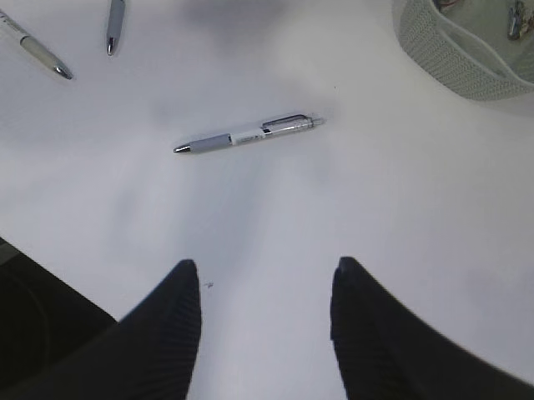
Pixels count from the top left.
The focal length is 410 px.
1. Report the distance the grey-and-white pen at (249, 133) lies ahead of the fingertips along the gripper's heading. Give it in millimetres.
281 millimetres
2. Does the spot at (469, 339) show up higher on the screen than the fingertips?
no
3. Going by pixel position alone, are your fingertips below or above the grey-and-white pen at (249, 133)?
below
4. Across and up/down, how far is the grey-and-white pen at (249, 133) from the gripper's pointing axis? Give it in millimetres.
left: 10 millimetres and down: 46 millimetres
